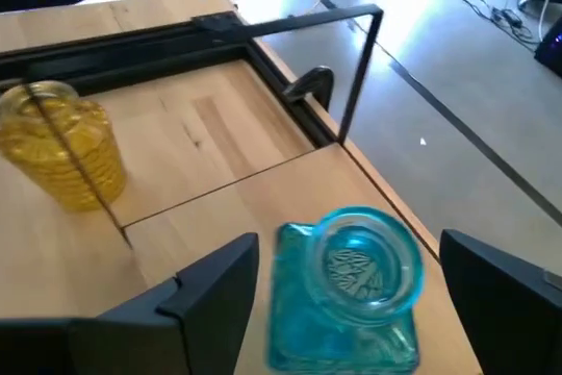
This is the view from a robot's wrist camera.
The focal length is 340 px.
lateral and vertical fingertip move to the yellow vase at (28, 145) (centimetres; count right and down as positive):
[-22, 0]
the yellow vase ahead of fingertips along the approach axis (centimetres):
13
